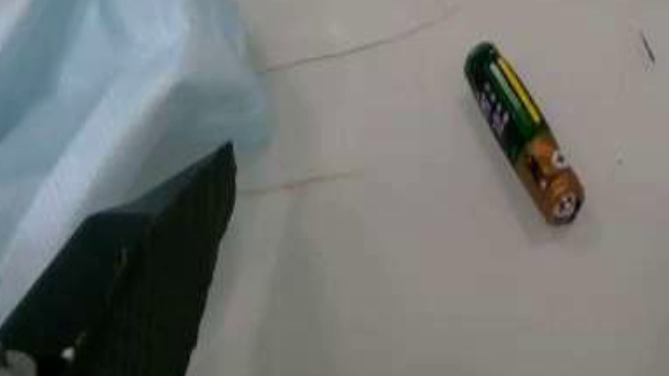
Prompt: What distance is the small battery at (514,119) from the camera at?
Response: Estimated at 0.13 m.

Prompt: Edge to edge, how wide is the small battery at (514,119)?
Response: It's about 0.01 m across.

